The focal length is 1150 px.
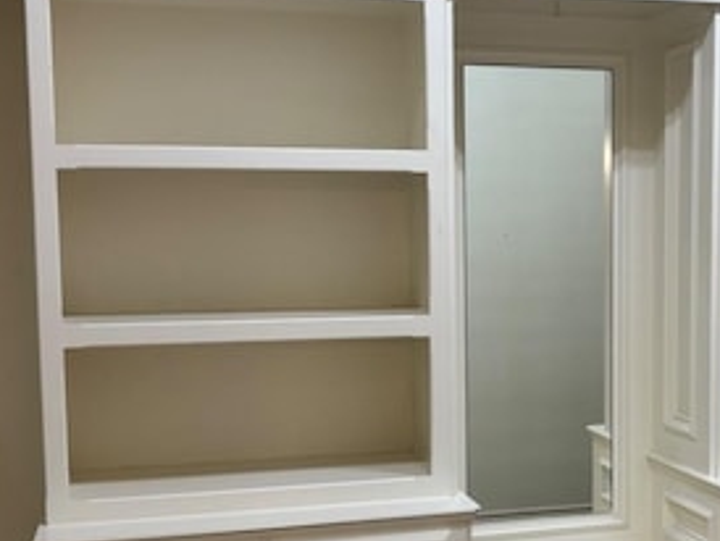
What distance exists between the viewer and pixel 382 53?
279 cm

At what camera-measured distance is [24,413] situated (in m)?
2.77

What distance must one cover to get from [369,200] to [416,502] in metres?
0.76

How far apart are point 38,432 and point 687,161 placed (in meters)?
1.66

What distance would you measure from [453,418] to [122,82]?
3.49 feet

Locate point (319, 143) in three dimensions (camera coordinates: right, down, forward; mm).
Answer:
(-89, -299, 2785)

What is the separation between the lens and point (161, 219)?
2.73 meters

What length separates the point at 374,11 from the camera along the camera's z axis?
104 inches

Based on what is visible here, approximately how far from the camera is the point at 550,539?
2902 millimetres

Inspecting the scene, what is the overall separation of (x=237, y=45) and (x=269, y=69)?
0.28 feet

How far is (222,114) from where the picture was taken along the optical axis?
275cm

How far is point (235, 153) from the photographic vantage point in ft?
7.97

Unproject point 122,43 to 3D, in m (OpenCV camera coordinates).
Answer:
(-0.52, -0.50, 2.72)

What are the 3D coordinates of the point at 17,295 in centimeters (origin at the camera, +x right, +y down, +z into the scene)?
(-77, 6, 276)

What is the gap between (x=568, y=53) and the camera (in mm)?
2870

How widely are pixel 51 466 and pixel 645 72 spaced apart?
169cm

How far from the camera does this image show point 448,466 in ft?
8.15

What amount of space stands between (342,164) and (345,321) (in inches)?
13.0
